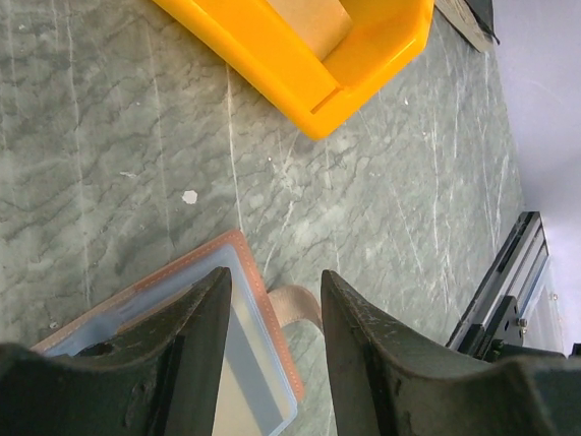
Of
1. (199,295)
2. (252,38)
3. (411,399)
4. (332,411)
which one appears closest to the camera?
(411,399)

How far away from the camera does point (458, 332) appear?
1.260 ft

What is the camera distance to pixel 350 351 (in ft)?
0.331

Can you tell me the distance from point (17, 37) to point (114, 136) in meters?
0.045

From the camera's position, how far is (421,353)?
0.251ft

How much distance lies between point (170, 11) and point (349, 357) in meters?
0.140

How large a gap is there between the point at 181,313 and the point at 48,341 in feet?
0.229

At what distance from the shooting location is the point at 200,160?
0.188m

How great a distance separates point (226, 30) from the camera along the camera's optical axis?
15.8cm

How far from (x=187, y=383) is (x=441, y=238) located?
31.9 cm

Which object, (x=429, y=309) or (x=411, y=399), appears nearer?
(x=411, y=399)

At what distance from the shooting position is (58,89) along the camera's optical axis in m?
0.146

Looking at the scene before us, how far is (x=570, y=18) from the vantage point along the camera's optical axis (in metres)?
0.477

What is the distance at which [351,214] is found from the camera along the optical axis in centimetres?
27.0

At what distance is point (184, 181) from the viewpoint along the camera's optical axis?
0.594 ft

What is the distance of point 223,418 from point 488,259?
377 millimetres

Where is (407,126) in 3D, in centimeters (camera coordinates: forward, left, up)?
(33.2, -9.6, 7.5)

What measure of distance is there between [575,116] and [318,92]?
48.2 centimetres

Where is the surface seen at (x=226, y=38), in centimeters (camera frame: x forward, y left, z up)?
(15.9, 2.6, 7.2)

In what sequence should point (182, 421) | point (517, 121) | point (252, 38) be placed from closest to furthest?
1. point (182, 421)
2. point (252, 38)
3. point (517, 121)

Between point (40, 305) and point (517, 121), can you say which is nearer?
point (40, 305)

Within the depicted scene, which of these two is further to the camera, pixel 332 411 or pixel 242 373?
pixel 332 411

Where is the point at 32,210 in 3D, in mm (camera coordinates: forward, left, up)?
(137, 91, 3)
